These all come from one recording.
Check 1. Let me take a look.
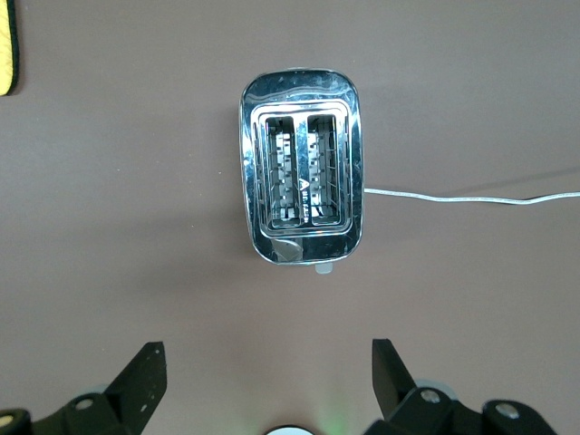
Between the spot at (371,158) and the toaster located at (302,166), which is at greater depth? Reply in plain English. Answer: Of the spot at (371,158) and the toaster located at (302,166), the one with the larger depth is the spot at (371,158).
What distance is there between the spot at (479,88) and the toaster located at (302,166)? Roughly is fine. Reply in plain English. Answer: distance from the spot at (479,88) to the toaster located at (302,166) is roughly 388 mm
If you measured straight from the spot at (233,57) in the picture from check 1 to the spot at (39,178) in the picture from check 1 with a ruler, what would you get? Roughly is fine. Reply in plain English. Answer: The spot at (233,57) in the picture from check 1 and the spot at (39,178) in the picture from check 1 sit about 401 mm from each other.
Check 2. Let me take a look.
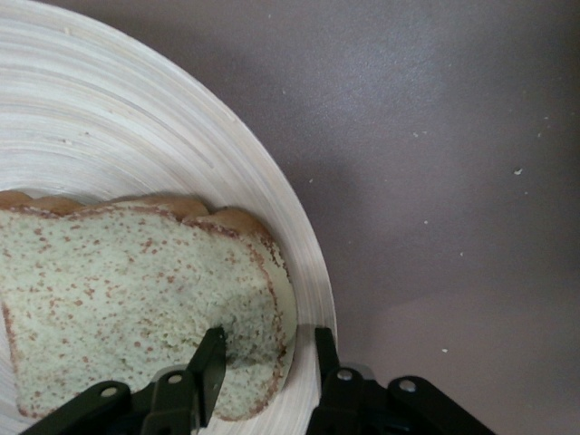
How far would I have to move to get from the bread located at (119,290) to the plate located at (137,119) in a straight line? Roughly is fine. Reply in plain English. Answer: The distance separating the bread located at (119,290) and the plate located at (137,119) is roughly 78 mm.
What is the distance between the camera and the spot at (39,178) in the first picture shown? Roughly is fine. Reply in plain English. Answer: The distance from the camera to the spot at (39,178) in the first picture shown is 613 mm.
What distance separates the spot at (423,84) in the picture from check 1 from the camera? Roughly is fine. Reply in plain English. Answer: The spot at (423,84) in the picture from check 1 lies at roughly 604 mm from the camera.
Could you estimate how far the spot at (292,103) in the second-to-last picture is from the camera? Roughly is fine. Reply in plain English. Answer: The camera is separated from the spot at (292,103) in the second-to-last picture by 429 mm.
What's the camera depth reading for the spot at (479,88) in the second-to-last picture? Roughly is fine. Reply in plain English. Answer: Relative to the camera, the spot at (479,88) in the second-to-last picture sits at a depth of 607 mm.
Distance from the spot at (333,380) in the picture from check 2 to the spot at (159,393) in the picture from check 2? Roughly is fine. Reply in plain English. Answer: A string stretched from the spot at (159,393) in the picture from check 2 to the spot at (333,380) in the picture from check 2 would measure 55 mm.
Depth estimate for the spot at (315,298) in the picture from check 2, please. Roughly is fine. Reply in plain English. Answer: The picture puts the spot at (315,298) in the picture from check 2 at a depth of 155 mm.
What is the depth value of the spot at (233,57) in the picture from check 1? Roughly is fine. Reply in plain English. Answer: Along the camera's viewing axis, the spot at (233,57) in the picture from check 1 is 589 mm out.
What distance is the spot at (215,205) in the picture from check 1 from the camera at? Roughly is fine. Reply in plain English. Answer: Relative to the camera, the spot at (215,205) in the picture from check 1 sits at a depth of 633 mm.
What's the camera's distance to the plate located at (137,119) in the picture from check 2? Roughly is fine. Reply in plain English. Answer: The range from the camera to the plate located at (137,119) in the picture from check 2 is 148 mm.
